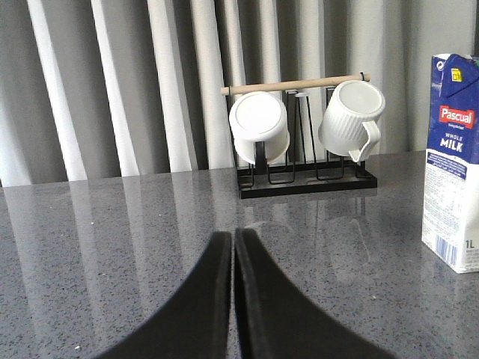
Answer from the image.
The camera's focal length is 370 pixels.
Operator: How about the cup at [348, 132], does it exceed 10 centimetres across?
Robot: no
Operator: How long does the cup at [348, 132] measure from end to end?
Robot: 11.8 centimetres
